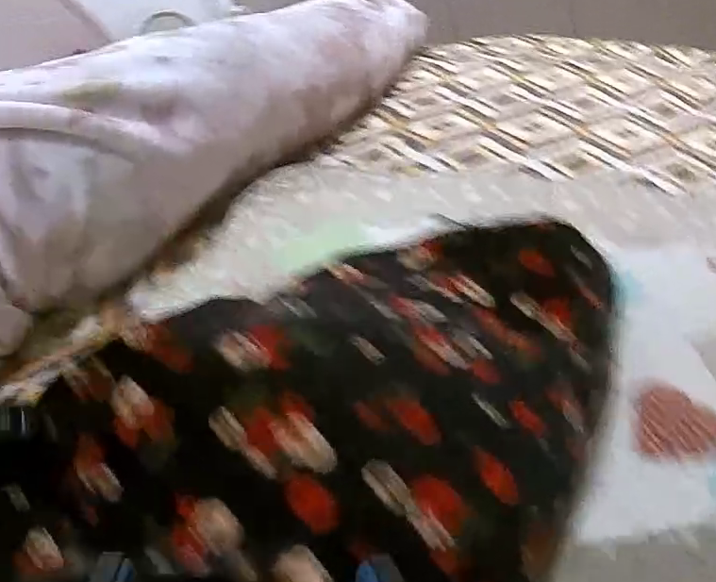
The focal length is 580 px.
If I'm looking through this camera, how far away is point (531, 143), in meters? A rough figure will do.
0.69 m
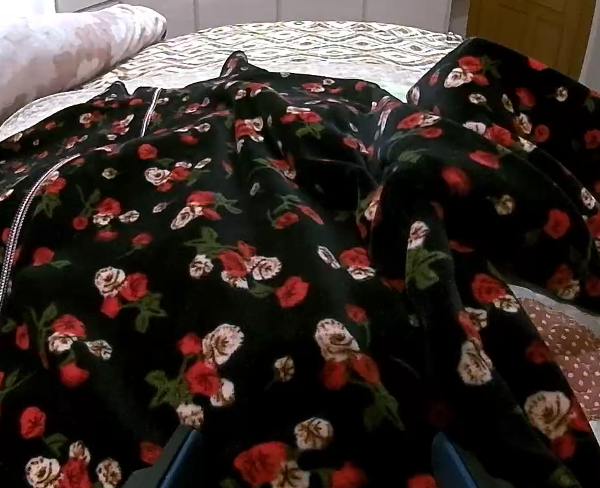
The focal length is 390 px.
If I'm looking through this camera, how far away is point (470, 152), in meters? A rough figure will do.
0.14 m
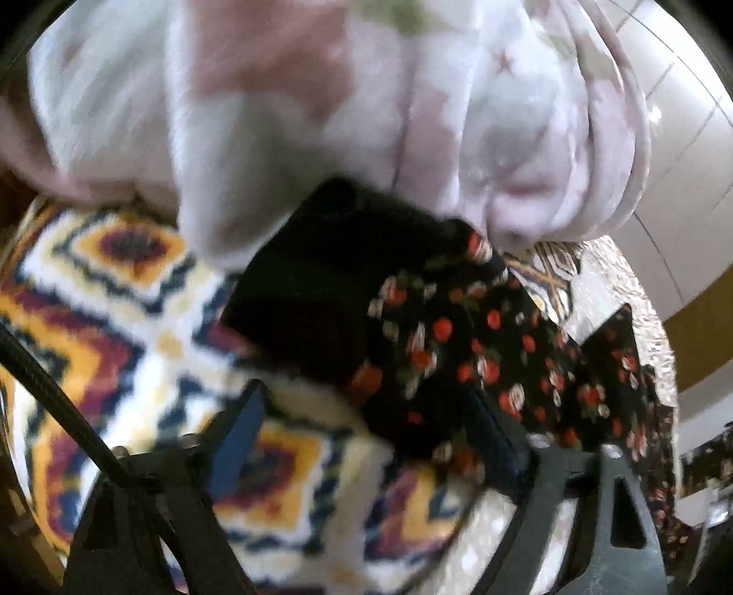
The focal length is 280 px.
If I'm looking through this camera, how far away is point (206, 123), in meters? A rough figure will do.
0.06 m
